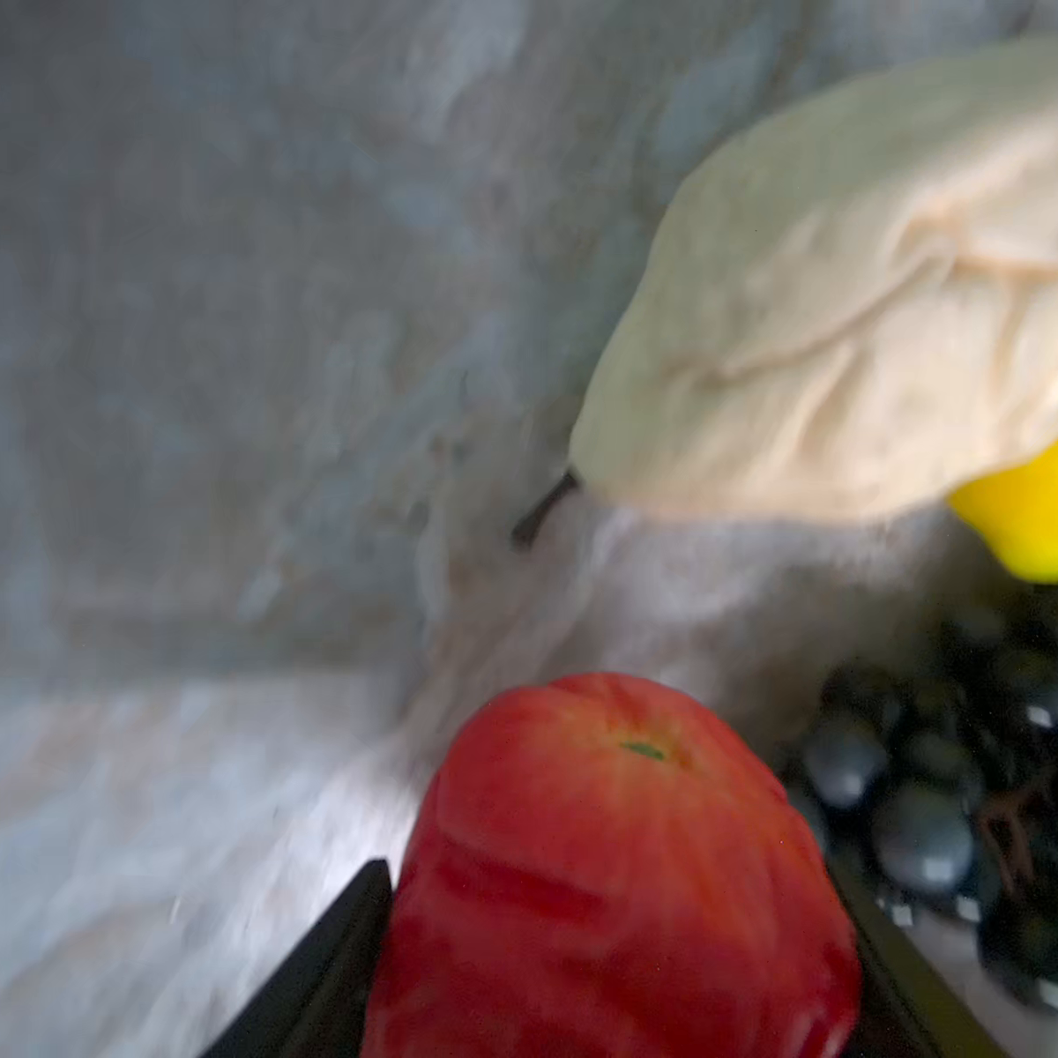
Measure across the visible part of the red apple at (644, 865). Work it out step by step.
Physical size: about 5.1 cm
Endpoints: (403, 865), (823, 865)
Size in pixels = 823 - 403 = 420 px
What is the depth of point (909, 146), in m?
0.074
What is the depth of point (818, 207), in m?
0.079
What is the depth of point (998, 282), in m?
0.075
